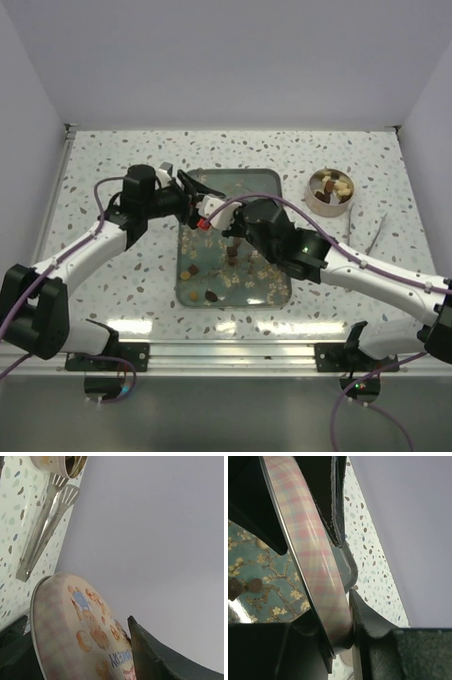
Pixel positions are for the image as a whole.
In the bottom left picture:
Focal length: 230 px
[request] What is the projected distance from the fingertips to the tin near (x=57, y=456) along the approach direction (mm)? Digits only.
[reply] 327
